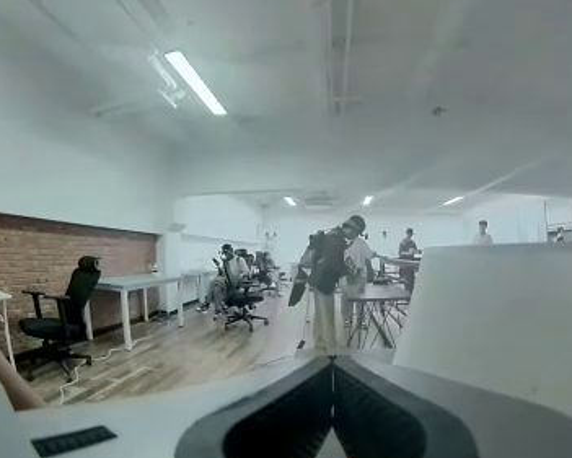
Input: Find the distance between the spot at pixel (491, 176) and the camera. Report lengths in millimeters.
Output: 3162
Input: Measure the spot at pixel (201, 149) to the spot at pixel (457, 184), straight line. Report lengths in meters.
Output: 4.457
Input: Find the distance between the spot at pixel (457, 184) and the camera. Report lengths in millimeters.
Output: 3376
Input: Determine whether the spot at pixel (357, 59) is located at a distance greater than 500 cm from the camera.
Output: no
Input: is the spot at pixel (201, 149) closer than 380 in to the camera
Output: yes
